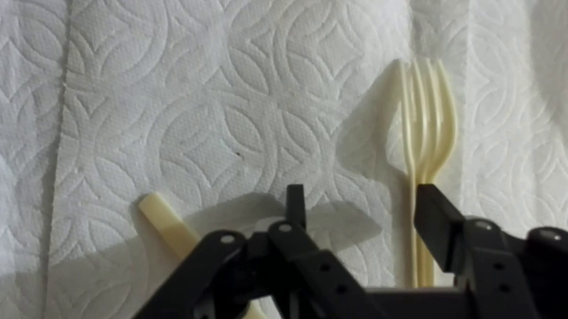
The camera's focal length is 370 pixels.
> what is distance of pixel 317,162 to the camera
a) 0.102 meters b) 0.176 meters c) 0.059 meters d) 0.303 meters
b)
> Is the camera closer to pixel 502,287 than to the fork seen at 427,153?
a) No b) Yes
b)
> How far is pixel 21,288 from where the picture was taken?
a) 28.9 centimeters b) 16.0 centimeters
b)
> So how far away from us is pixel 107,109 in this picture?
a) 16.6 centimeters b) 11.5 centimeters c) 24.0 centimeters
a)
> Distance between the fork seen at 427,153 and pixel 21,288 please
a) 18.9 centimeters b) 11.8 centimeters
a)
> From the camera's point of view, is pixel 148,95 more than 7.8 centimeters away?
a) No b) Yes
b)
